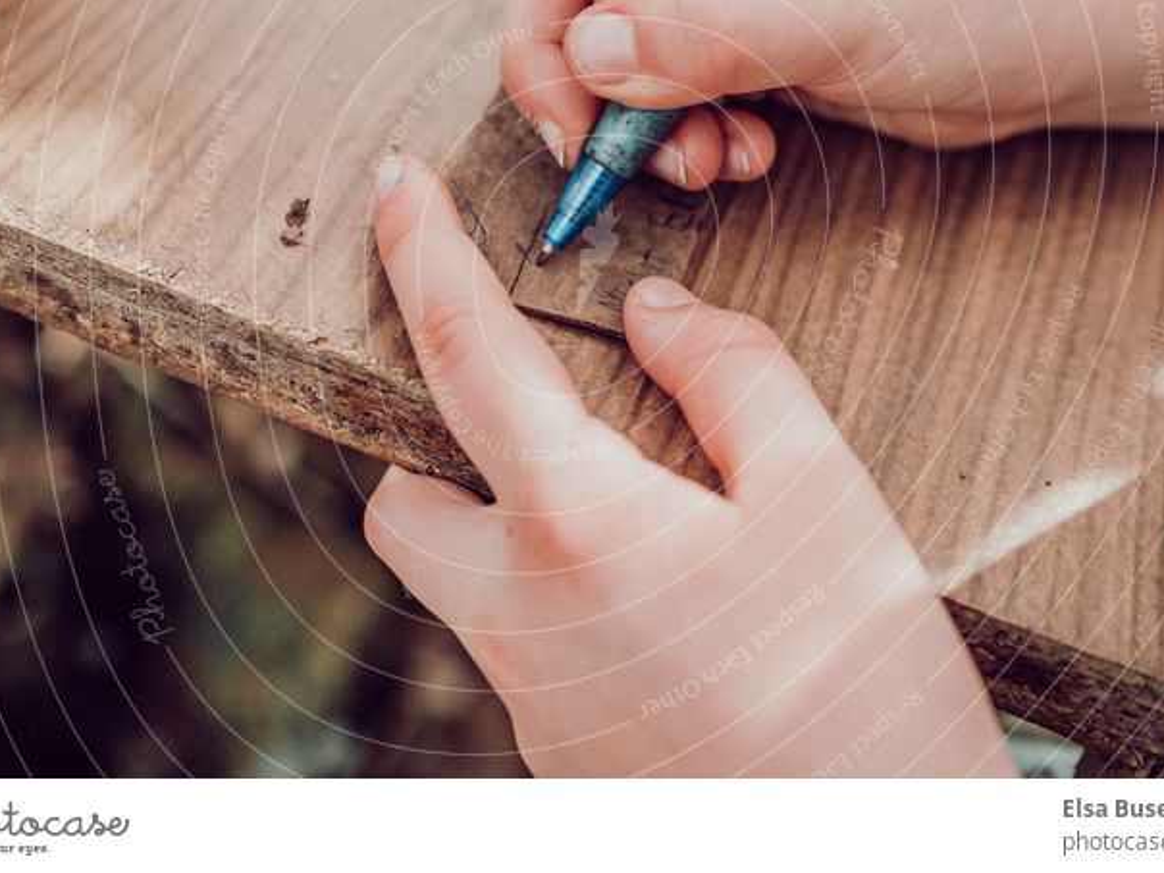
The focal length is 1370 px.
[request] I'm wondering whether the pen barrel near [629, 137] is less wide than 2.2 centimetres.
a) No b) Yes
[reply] b) Yes
